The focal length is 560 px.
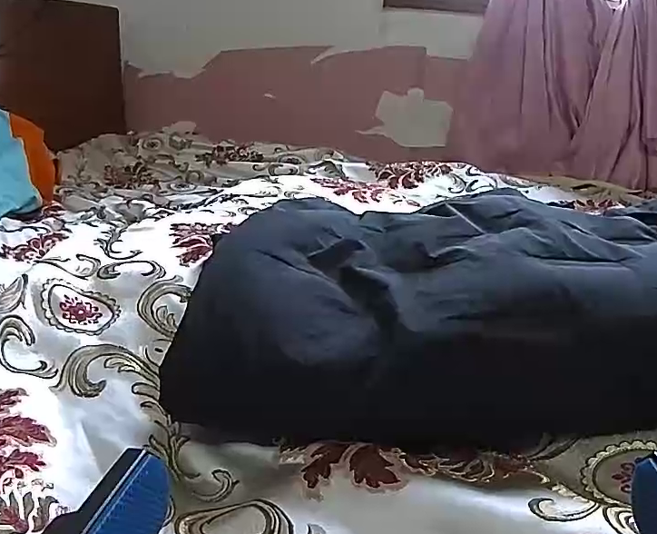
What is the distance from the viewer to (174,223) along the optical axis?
635 mm

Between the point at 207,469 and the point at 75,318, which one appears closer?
the point at 207,469

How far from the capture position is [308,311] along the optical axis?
14.53 inches

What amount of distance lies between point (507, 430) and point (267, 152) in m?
1.169

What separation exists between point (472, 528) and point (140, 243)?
45.7cm

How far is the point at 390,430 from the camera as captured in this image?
333mm

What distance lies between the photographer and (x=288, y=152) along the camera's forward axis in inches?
54.87

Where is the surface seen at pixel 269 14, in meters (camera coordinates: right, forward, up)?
(-0.192, 1.572, 0.756)

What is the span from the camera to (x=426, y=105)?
1.530 meters

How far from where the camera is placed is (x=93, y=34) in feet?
4.971

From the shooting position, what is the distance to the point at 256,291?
0.380 meters

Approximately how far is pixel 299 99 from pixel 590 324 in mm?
1424

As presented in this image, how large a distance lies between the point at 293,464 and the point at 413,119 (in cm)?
135.9

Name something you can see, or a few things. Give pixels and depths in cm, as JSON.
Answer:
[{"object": "dark navy garment", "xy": [501, 309], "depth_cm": 34.4}]

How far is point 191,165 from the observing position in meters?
1.394

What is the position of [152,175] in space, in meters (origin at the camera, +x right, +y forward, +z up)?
(-0.456, 1.393, 0.236)

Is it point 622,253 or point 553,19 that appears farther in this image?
point 553,19

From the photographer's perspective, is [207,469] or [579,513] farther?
[207,469]
